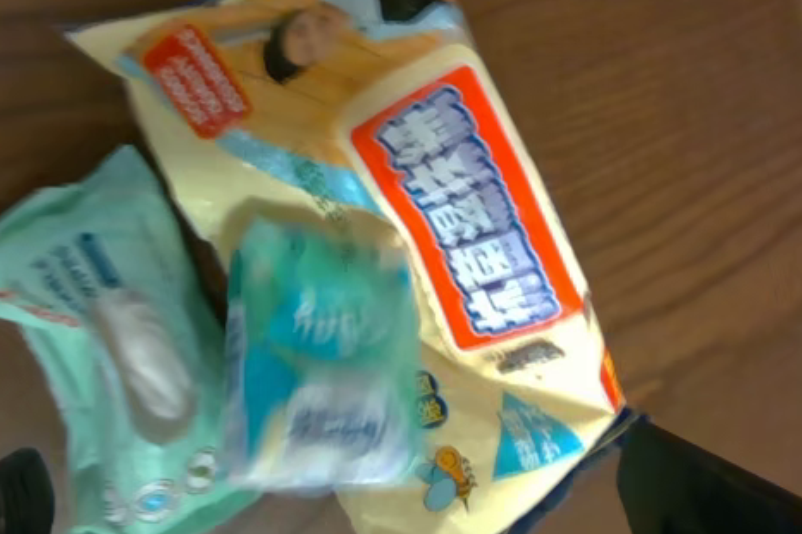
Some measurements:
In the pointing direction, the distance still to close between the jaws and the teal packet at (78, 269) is 7.1 centimeters.
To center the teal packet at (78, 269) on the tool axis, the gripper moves 6.8 centimeters left and 1.0 centimeters up.
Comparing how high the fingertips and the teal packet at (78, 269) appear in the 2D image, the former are lower.
